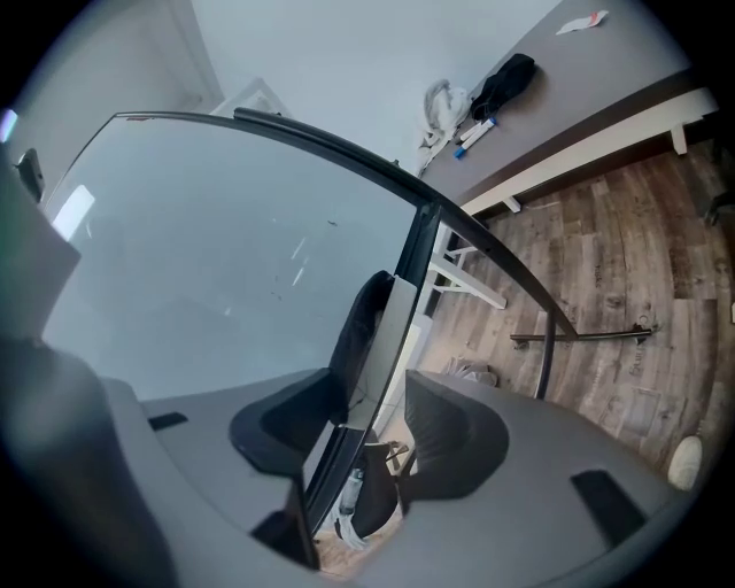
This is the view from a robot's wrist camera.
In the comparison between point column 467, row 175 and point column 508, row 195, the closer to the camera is point column 508, row 195.
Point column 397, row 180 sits 8 inches from the camera.
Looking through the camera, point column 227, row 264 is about 6 inches away.
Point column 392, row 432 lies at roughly 43 inches from the camera.
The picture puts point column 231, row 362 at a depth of 5 inches.
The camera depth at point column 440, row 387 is 3 inches.
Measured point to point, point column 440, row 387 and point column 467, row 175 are 16 inches apart.
